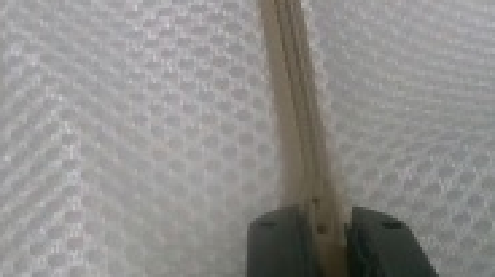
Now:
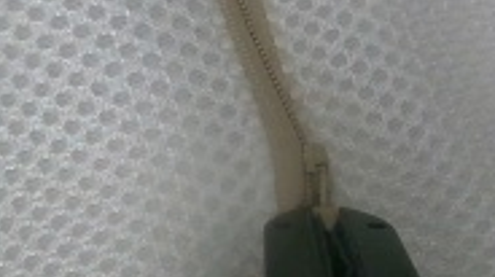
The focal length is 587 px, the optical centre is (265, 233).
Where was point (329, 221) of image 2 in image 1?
moved
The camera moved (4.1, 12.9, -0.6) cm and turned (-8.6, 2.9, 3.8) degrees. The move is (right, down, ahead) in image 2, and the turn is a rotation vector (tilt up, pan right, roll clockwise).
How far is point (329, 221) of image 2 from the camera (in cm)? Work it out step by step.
Same point in image 1: it moved, so can't triangulate
Depth by eye ≈ 10.7 cm
